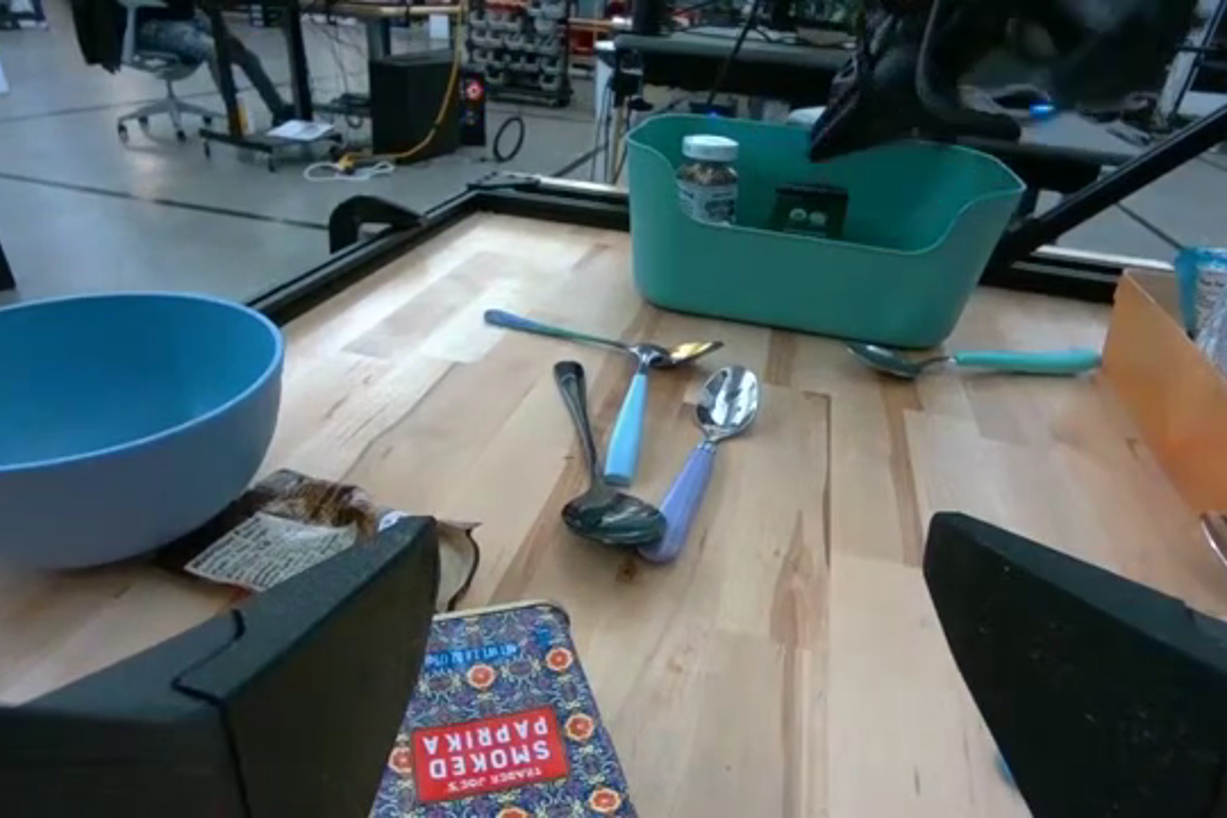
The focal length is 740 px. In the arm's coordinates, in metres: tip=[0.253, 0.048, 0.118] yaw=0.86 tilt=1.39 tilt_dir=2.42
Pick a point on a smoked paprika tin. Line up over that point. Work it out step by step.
Smoked paprika tin: pixel (503, 732)
Going straight down, the gripper lands: below the image
Gap right in the image ~ -0.034 m
Gap up in the image ~ 0.039 m
Image right, in the arm's axes = (cos(yaw), sin(yaw)) = (cos(0.86), sin(0.86)) = (0.652, 0.758)
Image up, in the arm's axes = (-sin(yaw), cos(yaw)) = (-0.758, 0.652)
Move = gap right * image right + gap up * image up = -0.034 * (0.652, 0.758) + 0.039 * (-0.758, 0.652) = (-0.052, 0.000) m
New position = tip + move = (0.253, 0.048) + (-0.052, 0.000) = (0.201, 0.048) m
Distance to move = sqrt((-0.052)**2 + 0.000**2) = 0.052 m
Already lined up (within 0.02 m)? 0.052 >= 0.02, so no
